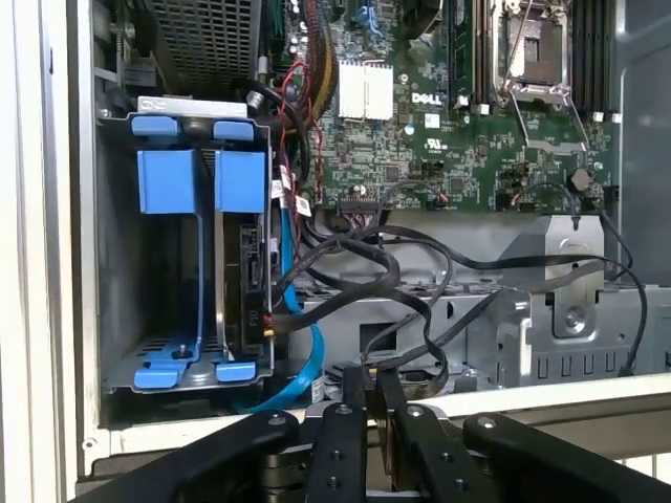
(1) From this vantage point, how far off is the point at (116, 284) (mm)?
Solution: It's roughly 196 millimetres from the lens.
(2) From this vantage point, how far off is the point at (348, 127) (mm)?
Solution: It's roughly 329 millimetres from the lens.
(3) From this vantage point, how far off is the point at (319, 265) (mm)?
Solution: It's roughly 338 millimetres from the lens.
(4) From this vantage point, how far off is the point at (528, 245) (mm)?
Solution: It's roughly 297 millimetres from the lens.
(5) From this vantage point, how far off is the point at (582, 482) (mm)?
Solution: It's roughly 80 millimetres from the lens.
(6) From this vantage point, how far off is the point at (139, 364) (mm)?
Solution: It's roughly 190 millimetres from the lens.
